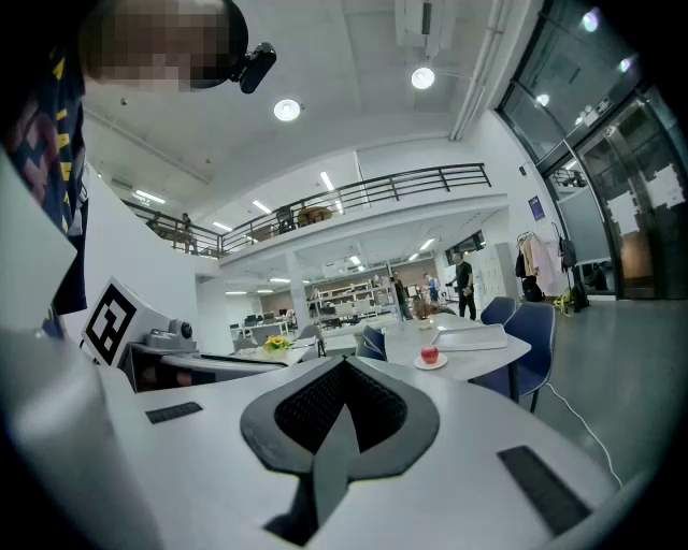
Distance of the point at x=233, y=176 from the lens? No need to be exact.
3.8m
farther from camera: the point at x=444, y=155 or the point at x=441, y=315?
the point at x=444, y=155
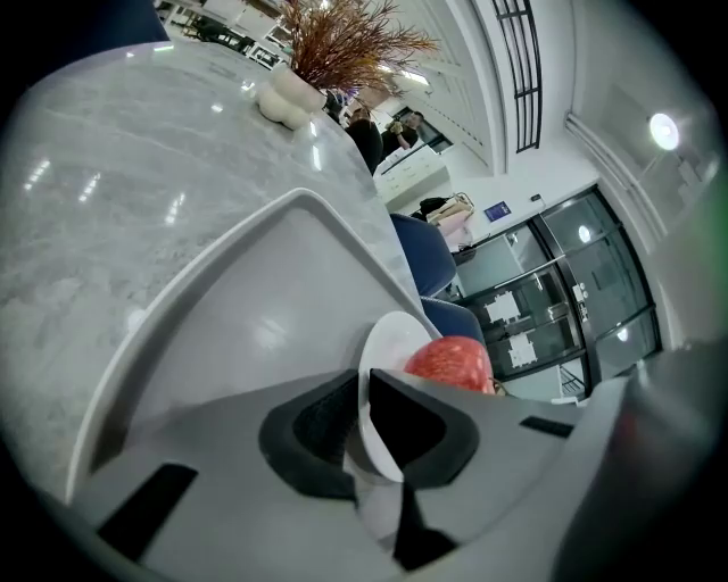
Distance of the point at x=441, y=151 from the lens? No need to be exact.
3.3m
farther from camera: the point at x=336, y=226 or the point at x=462, y=234?
the point at x=462, y=234
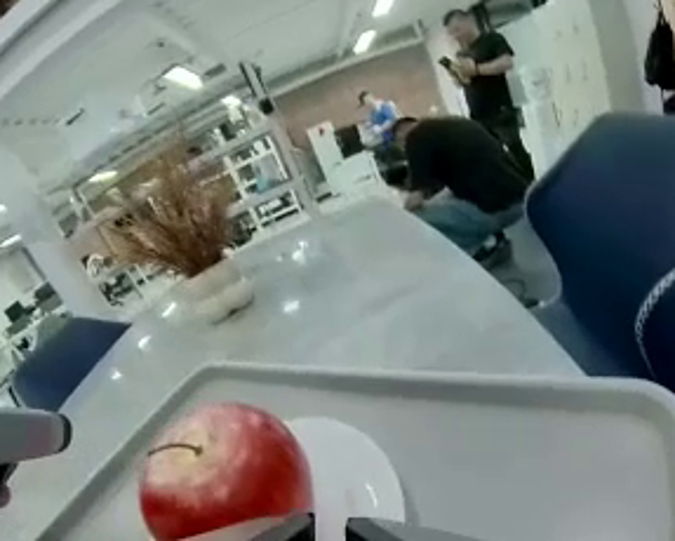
Distance of the point at x=156, y=121 from the lens? No need to be exact.
2.3m
farther from camera: the point at x=59, y=107 or the point at x=488, y=92?
the point at x=59, y=107
